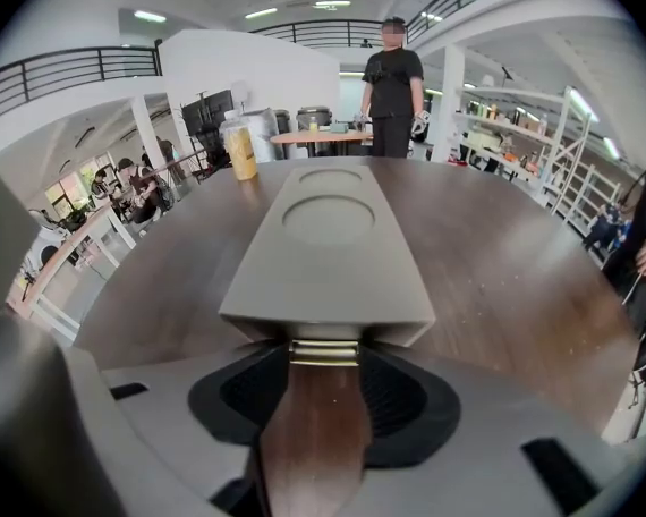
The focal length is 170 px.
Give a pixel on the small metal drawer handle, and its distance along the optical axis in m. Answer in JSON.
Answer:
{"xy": [322, 353], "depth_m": 0.096}

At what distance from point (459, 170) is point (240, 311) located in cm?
75.3

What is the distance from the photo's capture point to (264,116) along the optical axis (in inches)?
70.79

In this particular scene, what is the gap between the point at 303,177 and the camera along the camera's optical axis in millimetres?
221

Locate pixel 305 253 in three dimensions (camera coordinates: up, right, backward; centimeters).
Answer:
(0.4, -1.2, -11.5)

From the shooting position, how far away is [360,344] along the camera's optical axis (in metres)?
0.094

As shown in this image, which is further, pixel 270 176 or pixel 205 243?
pixel 270 176

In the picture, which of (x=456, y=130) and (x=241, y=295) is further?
(x=456, y=130)

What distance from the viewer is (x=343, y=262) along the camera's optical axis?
0.354ft

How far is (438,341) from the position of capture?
126mm

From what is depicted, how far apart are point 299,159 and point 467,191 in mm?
523

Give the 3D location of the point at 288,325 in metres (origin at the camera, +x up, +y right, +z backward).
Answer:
(-0.036, -0.018, -0.085)

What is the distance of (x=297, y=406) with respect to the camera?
0.100 meters

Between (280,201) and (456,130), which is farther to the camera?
(456,130)

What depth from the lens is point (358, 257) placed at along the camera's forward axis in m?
0.110

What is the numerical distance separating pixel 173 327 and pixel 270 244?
14.9cm

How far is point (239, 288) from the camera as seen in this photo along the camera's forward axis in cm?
9.6

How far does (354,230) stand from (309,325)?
0.262ft
